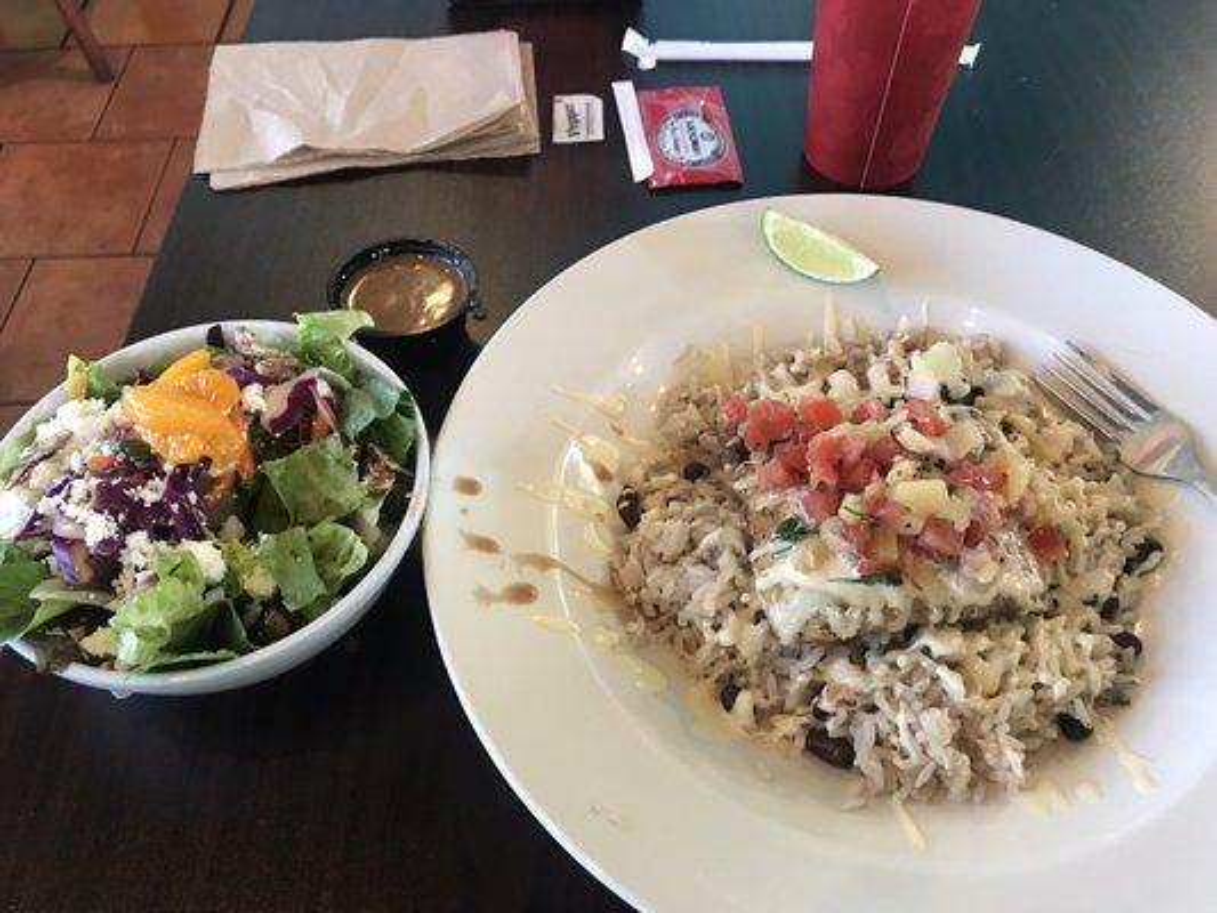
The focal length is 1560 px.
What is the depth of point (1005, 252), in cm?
66.3
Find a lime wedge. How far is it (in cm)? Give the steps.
Position in the image: (813, 249)
Edges: (761, 224), (873, 275)
Size in the image = √((873 − 761)² + (275 − 224)²) = 123 px
Real size ≈ 5.2 cm
Distance from the camera = focal length × real size / size in the image = 1560 × 5.2 / 123 = 66.0 cm
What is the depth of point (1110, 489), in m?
0.604
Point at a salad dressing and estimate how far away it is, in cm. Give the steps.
Position in the image: (407, 293)
Edges: (343, 293), (466, 291)
Size in the image = √((466 − 343)² + (293 − 291)²) = 123 px
Real size ≈ 5.2 cm
Distance from the camera = focal length × real size / size in the image = 1560 × 5.2 / 123 = 66.0 cm
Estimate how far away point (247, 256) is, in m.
0.706
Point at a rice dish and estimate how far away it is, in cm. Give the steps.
Position in the image: (889, 558)
Edges: (642, 462), (1135, 658)
Size in the image = √((1135 − 642)² + (658 − 462)²) = 531 px
Real size ≈ 19.6 cm
Distance from the camera = focal length × real size / size in the image = 1560 × 19.6 / 531 = 57.6 cm
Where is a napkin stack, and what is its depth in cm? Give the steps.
Position in the image: (364, 106)
Edges: (204, 119), (533, 87)
Size in the image = √((533 − 204)² + (119 − 87)²) = 331 px
Real size ≈ 15.8 cm
Distance from the camera = focal length × real size / size in the image = 1560 × 15.8 / 331 = 74.5 cm
